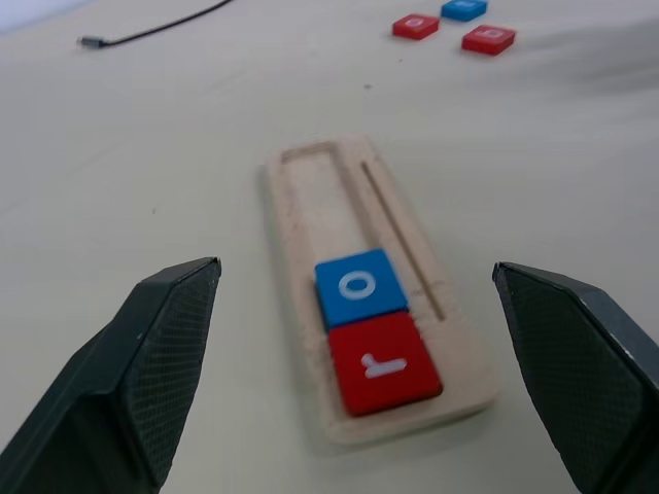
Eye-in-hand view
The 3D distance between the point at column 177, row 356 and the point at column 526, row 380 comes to 7.3 cm.
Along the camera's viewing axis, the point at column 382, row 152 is 25.1 cm out.
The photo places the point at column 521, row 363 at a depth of 9.1 cm.
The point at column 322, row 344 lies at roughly 15.5 cm from the camera.
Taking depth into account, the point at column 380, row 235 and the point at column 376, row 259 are 3.0 cm apart.
